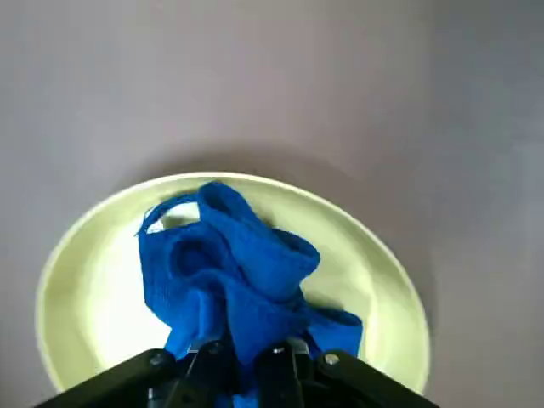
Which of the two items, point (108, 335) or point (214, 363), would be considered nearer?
point (214, 363)

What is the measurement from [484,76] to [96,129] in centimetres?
16.3

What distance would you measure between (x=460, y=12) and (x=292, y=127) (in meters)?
0.075

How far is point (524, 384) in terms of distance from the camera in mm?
171

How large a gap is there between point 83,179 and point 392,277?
152mm

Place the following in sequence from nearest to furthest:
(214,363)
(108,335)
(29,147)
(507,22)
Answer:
1. (214,363)
2. (507,22)
3. (29,147)
4. (108,335)

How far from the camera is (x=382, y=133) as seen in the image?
13.7 centimetres

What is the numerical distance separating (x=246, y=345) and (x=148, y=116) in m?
0.102

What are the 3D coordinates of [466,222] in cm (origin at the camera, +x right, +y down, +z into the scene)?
(8.6, 0.8, 14.6)

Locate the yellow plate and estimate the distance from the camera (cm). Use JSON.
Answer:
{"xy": [357, 256], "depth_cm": 15.4}

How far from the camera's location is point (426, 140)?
0.137 metres

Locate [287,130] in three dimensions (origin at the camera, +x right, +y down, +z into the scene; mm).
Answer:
(6, -32, 139)

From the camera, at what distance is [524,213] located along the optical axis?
0.143 metres

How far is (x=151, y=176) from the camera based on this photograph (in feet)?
0.494

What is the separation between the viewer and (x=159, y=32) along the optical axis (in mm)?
131

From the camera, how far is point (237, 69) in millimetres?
133

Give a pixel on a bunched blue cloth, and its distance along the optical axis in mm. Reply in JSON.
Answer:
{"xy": [229, 263], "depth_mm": 128}

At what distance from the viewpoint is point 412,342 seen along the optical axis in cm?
16.2

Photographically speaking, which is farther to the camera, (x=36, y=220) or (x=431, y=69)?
(x=36, y=220)
